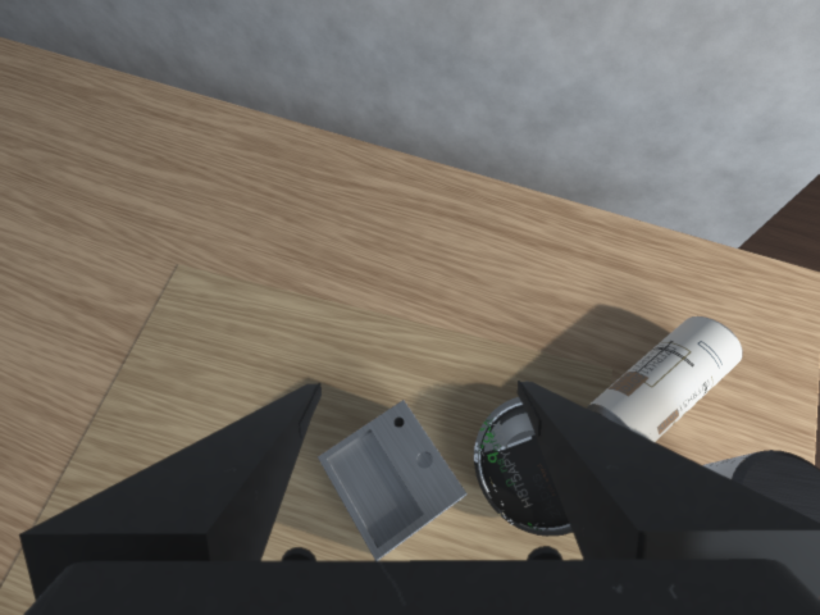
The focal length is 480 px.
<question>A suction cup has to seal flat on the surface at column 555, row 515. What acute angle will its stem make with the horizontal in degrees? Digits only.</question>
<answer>47</answer>
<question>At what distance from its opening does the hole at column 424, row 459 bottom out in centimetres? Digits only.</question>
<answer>0.5</answer>
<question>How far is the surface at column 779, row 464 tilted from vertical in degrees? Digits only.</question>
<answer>90</answer>
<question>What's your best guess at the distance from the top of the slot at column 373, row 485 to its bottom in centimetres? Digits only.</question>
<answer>1.1</answer>
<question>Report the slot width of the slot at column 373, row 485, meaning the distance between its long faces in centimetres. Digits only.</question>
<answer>4.0</answer>
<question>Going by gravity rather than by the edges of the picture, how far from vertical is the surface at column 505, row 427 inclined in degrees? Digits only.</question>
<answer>48</answer>
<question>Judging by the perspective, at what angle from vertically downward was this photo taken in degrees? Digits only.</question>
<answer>25</answer>
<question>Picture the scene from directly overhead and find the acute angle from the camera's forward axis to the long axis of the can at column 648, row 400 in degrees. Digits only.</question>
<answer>56</answer>
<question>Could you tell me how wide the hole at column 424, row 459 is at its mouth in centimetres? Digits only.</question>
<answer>1.2</answer>
